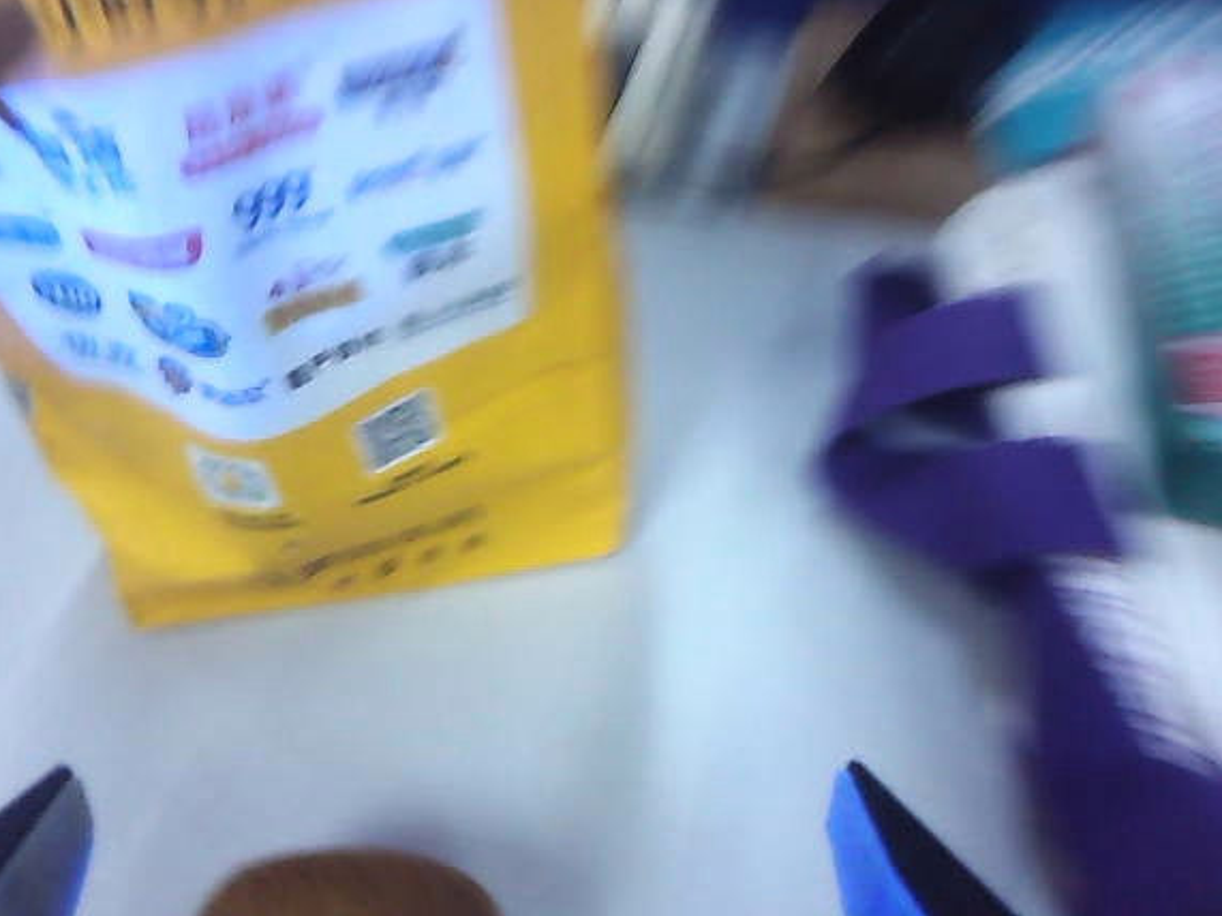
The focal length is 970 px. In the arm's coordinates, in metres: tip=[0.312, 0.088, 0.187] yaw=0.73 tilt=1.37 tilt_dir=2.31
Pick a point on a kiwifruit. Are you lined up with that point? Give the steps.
Kiwifruit: at (352, 887)
Spot straight below the gripper: below the image
Error right in the image ≈ -0.039 m
Error up in the image ≈ 0.035 m
Image right, in the arm's axes = (cos(yaw), sin(yaw)) = (cos(0.73), sin(0.73)) = (0.745, 0.667)
Image up, in the arm's axes = (-sin(yaw), cos(yaw)) = (-0.667, 0.745)
Move = error right * image right + error up * image up = -0.039 * (0.745, 0.667) + 0.035 * (-0.667, 0.745) = (-0.052, 0.000) m
New position = tip + move = (0.312, 0.088) + (-0.052, 0.000) = (0.260, 0.088) m
Length of the move = sqrt((-0.052)^2 + 0.000^2) = 0.052 m
Lined up (within 0.02 m)? 0.052 >= 0.02, so no
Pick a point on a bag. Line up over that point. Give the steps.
Bag: at (285, 255)
Spot straight below the gripper: below the image
Error right in the image ≈ -0.043 m
Error up in the image ≈ 0.105 m
Image right, in the arm's axes = (cos(yaw), sin(yaw)) = (cos(0.73), sin(0.73)) = (0.745, 0.667)
Image up, in the arm's axes = (-sin(yaw), cos(yaw)) = (-0.667, 0.745)
Move = error right * image right + error up * image up = -0.043 * (0.745, 0.667) + 0.105 * (-0.667, 0.745) = (-0.102, 0.050) m
New position = tip + move = (0.312, 0.088) + (-0.102, 0.050) = (0.210, 0.138) m
Length of the move = sqrt((-0.102)^2 + 0.050^2) = 0.114 m
Lined up already (within 0.02 m)? 0.114 >= 0.02, so no
